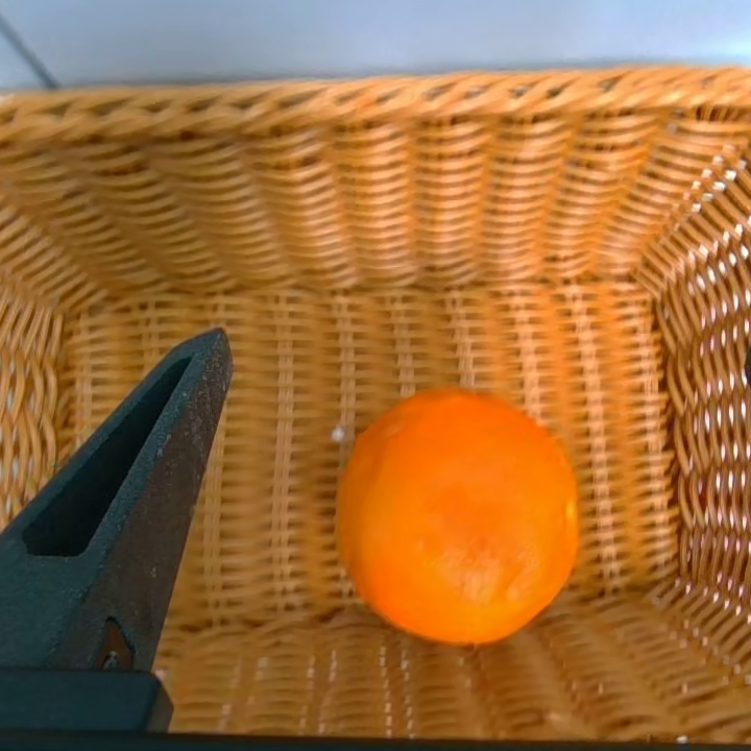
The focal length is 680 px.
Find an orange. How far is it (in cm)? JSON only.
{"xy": [457, 533], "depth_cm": 17.6}
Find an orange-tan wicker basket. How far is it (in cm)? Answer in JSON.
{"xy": [527, 236], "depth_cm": 23.8}
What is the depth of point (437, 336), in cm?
25.5
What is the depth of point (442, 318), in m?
0.26
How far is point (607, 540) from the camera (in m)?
0.25
